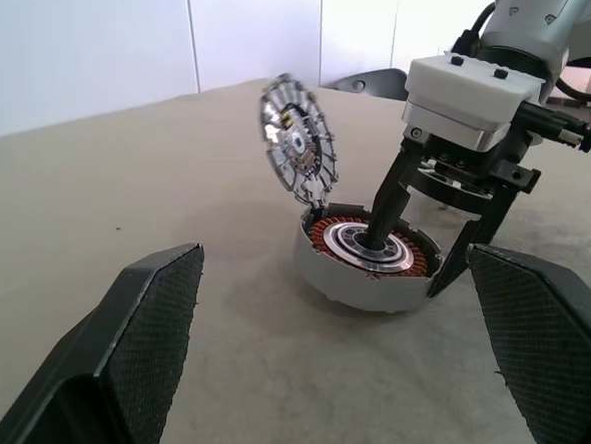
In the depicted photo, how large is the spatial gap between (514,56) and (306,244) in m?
0.149

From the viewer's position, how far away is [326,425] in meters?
0.171

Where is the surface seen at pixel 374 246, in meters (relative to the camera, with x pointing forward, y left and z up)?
(0.241, -0.048, -0.015)

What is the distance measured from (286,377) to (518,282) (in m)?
0.140

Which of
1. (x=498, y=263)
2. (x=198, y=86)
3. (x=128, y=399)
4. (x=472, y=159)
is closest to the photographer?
(x=128, y=399)

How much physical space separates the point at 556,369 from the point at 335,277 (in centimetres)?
15.2

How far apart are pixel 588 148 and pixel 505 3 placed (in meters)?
0.089

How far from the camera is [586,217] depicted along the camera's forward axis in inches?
13.13

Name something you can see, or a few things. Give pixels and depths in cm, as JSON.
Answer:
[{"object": "motor housing", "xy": [366, 267], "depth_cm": 22.7}]

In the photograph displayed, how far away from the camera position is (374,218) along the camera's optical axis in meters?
0.235

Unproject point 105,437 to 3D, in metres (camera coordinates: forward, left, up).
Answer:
(0.061, 0.030, -0.034)

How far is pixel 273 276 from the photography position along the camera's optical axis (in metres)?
0.262

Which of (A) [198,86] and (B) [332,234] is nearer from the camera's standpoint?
(B) [332,234]

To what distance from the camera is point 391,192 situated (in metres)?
0.224

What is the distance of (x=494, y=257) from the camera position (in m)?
0.090

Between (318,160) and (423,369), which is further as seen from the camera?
(318,160)

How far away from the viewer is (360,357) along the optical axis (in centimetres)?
20.3

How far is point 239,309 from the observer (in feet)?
0.771
